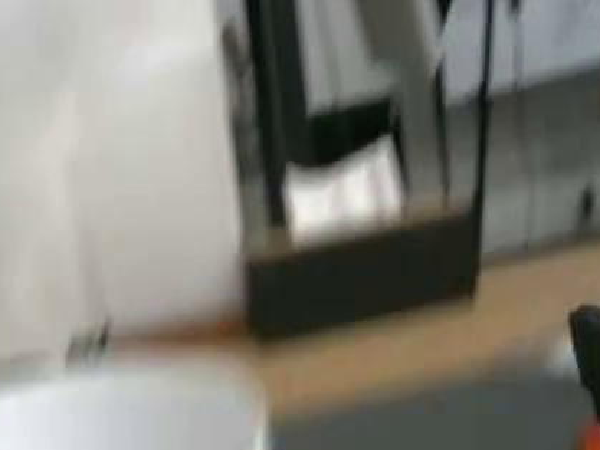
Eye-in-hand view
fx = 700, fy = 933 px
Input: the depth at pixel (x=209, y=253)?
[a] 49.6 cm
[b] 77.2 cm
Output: [b] 77.2 cm
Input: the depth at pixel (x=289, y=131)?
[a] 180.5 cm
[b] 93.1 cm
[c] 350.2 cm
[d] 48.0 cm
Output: [b] 93.1 cm
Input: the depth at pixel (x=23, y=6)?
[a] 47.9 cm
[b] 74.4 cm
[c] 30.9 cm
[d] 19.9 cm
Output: [b] 74.4 cm
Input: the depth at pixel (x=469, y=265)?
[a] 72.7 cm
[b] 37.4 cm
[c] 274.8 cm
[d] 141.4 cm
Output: [a] 72.7 cm
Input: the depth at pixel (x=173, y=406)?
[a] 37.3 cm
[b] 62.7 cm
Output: [a] 37.3 cm
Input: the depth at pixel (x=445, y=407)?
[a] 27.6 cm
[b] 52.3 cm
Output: [b] 52.3 cm
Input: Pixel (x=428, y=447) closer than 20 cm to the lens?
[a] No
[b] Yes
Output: [a] No
